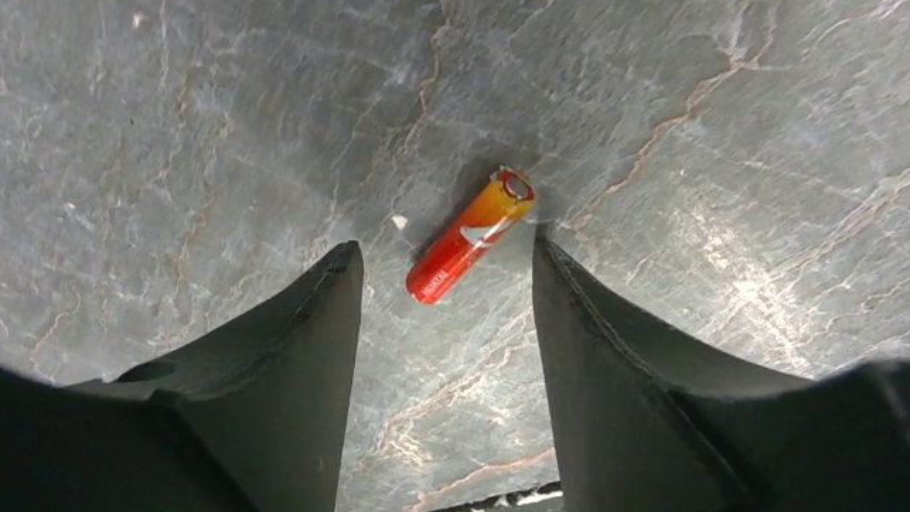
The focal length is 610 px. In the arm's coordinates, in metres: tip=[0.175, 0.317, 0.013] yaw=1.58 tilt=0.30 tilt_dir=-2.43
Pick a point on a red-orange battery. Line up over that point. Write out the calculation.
Red-orange battery: pixel (503, 201)
Spot straight below the gripper: (447, 254)
Offset right in the picture: about 0.012 m
Offset up in the picture: about 0.018 m
Picture right, in the arm's axes = (cos(yaw), sin(yaw)) = (cos(1.58), sin(1.58)) = (-0.009, 1.000)
Picture up, in the arm's axes = (-sin(yaw), cos(yaw)) = (-1.000, -0.009)
Move = offset right * picture right + offset up * picture up = 0.012 * (-0.009, 1.000) + 0.018 * (-1.000, -0.009) = (-0.018, 0.012) m
New position = tip + move = (0.175, 0.317) + (-0.018, 0.012) = (0.157, 0.329) m
Distance to move = sqrt((-0.018)^2 + 0.012^2) = 0.022 m
Lined up before the move (within 0.02 m)? 0.022 >= 0.02, so no
